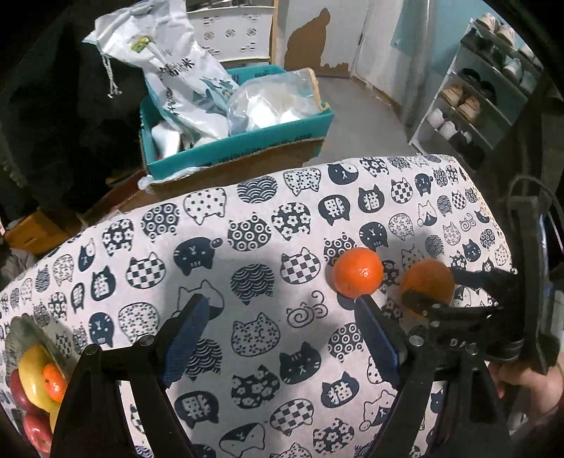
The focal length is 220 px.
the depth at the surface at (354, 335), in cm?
18.5 cm
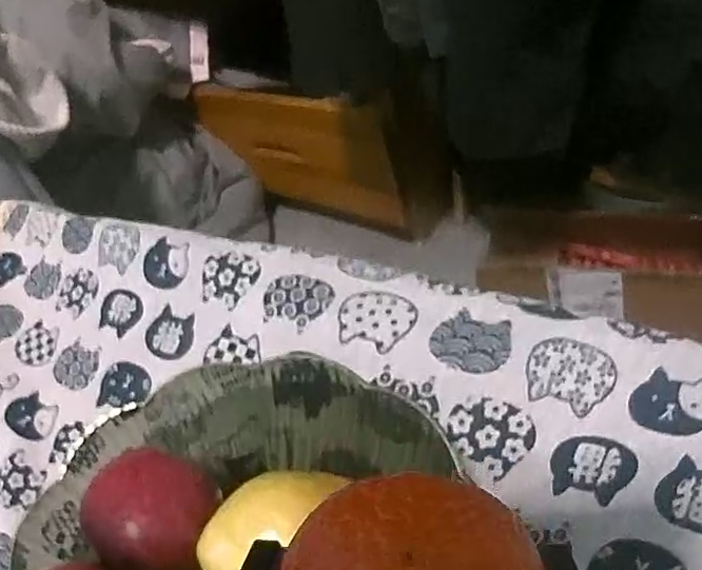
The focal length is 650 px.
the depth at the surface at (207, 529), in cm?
24.2 cm
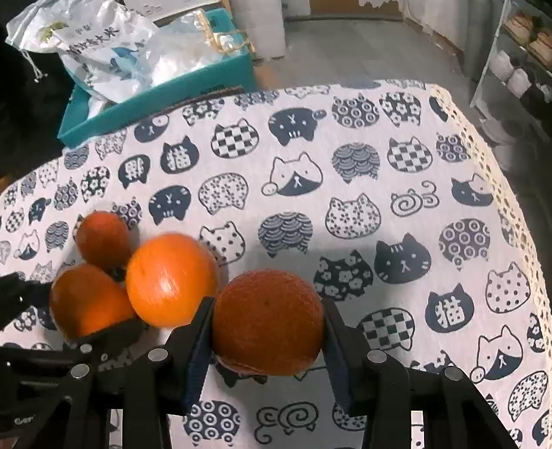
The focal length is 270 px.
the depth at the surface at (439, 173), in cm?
18.8 cm
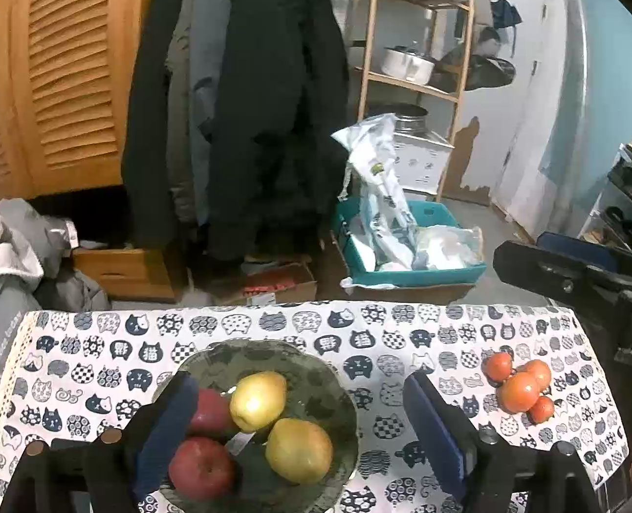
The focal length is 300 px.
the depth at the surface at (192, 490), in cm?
20.3 cm
